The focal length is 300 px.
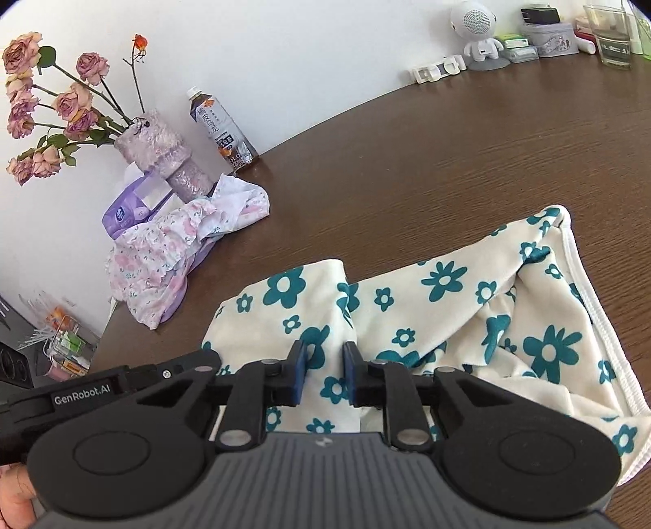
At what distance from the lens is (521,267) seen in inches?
5.91

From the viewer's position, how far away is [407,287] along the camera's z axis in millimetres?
189

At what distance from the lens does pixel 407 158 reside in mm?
315

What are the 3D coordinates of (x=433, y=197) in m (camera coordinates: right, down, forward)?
(0.097, -0.070, 0.254)

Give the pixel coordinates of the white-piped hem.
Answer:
(606, 326)

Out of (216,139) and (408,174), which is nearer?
(408,174)

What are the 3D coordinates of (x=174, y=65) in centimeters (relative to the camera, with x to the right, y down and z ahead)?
(-32.2, -44.7, 47.5)

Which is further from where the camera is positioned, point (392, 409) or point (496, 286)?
point (496, 286)

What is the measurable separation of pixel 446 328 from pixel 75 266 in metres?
1.465

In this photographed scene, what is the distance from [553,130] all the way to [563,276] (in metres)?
0.208

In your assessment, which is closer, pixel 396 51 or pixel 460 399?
pixel 460 399

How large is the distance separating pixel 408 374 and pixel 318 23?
603 mm

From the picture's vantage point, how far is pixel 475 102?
0.331m

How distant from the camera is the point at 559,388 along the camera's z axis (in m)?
0.096

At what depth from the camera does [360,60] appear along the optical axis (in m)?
0.474

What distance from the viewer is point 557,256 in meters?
0.148

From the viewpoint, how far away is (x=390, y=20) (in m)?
0.407

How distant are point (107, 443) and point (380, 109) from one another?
543 millimetres
